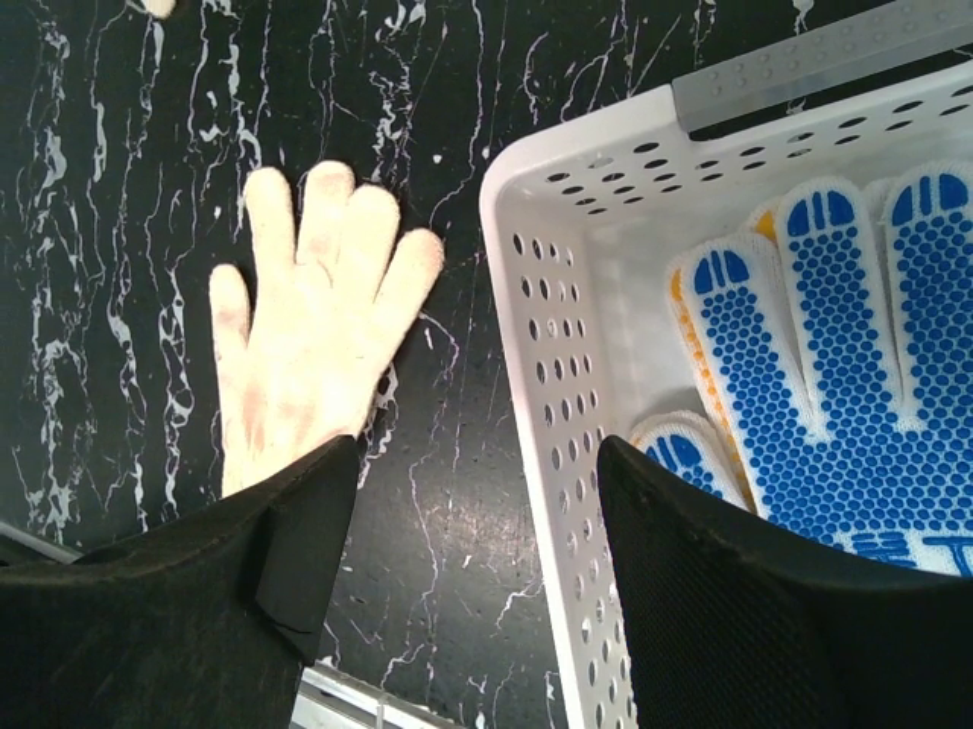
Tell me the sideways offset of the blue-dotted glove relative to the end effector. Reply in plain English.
Roughly 12.3 centimeters to the right.

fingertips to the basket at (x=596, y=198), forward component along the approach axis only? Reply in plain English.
Still 11.1 centimeters.

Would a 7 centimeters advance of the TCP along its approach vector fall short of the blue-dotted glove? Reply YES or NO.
NO

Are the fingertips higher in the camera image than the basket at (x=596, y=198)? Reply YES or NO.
NO.

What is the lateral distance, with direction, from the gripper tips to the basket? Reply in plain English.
Looks like 4.3 centimeters to the right.

